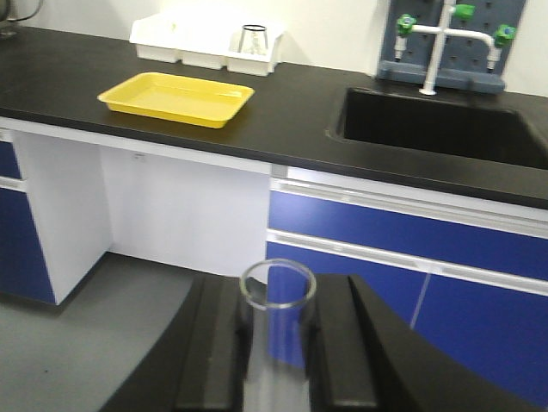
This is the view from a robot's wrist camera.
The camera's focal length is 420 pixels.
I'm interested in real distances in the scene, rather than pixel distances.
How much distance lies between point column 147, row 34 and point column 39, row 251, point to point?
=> roughly 0.79 meters
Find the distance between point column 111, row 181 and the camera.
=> roughly 1.51 meters
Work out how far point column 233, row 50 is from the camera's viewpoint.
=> roughly 1.38 meters
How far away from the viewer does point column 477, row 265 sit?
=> roughly 0.97 meters
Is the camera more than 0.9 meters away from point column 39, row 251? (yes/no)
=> yes
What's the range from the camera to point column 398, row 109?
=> roughly 1.31 meters
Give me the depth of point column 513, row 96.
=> roughly 1.37 meters
